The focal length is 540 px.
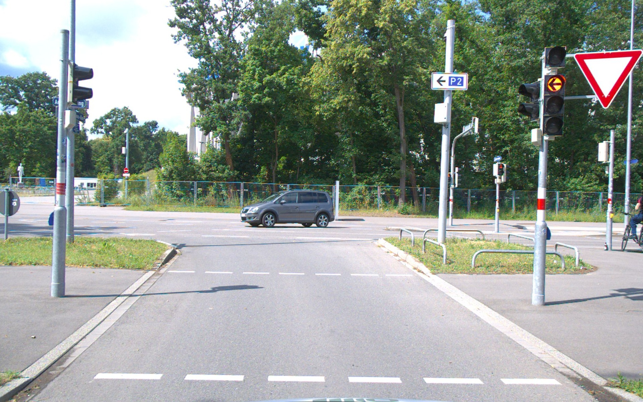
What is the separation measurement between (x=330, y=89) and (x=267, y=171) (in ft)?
34.2

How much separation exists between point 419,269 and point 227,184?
33957 mm

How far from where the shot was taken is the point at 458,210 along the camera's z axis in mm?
39369

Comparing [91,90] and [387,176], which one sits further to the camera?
[387,176]

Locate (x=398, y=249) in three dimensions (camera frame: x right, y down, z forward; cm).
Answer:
(182, 125, 1381)

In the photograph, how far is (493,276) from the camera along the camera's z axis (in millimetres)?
10188

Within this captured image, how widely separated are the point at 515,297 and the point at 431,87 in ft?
26.7

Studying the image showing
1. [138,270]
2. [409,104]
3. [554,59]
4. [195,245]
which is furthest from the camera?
[409,104]

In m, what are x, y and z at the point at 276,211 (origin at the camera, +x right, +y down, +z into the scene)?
(-2.25, 0.60, 24.02)

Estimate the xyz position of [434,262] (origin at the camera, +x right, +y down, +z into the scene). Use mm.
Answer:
(2275, 1302, 11396)

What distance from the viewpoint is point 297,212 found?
24307mm

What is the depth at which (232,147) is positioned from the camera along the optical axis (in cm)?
4597

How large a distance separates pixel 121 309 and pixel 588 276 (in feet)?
27.1

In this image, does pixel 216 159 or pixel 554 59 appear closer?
pixel 554 59

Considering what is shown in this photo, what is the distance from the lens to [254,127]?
149ft

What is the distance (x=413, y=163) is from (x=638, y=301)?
120 feet

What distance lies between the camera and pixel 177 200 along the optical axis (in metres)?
42.1

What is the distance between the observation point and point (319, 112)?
137 feet

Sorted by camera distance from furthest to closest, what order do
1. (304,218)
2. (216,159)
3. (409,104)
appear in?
(216,159) → (409,104) → (304,218)

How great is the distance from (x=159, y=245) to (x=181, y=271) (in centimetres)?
314

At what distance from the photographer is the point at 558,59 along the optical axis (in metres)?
7.41

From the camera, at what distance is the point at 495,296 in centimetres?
823

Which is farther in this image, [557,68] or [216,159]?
[216,159]
